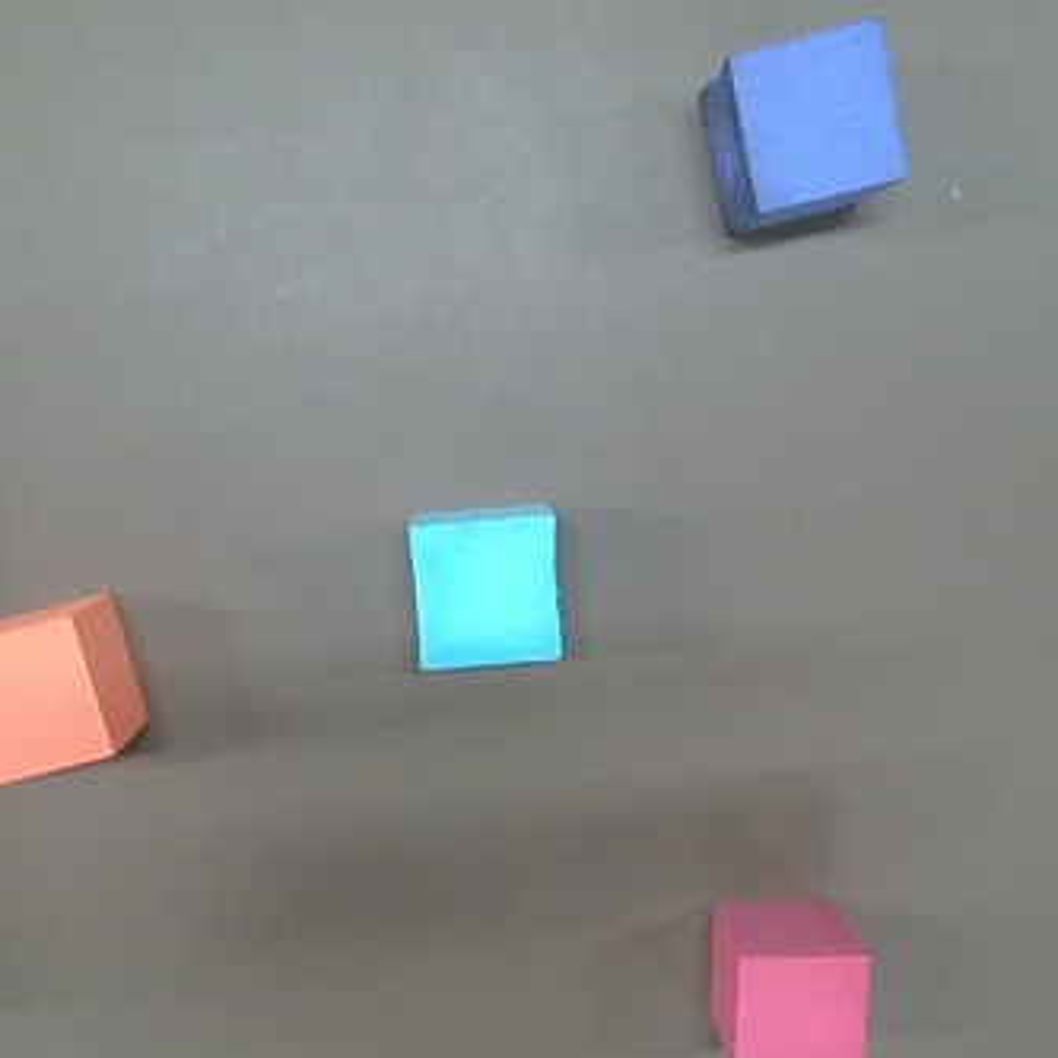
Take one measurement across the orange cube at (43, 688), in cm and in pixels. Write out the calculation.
Physical size ≈ 6.6 cm
Opposite edges: (22, 614), (66, 767)
Apparent size = sqrt((66 - 22)^2 + (767 - 614)^2) = 159 px
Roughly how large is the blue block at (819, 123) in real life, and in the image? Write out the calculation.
Physical size ≈ 7.2 cm
Opposite edges: (709, 151), (894, 105)
Apparent size = sqrt((894 - 709)^2 + (151 - 105)^2) = 191 px
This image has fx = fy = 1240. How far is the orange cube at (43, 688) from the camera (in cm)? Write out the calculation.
Depth = focal length * physical size / apparent size = 1240 * 6.6 / 159 = 51.5 cm
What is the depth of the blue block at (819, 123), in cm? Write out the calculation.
Depth = focal length * physical size / apparent size = 1240 * 7.2 / 191 = 46.7 cm
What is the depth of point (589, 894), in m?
0.595
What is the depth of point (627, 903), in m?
0.596
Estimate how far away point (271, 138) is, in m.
0.520
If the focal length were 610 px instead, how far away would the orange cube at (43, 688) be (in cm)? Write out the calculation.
Depth = focal length * physical size / apparent size = 610 * 6.6 / 159 = 25.3 cm
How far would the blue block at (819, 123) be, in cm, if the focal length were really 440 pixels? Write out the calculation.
Depth = focal length * physical size / apparent size = 440 * 7.2 / 191 = 16.6 cm
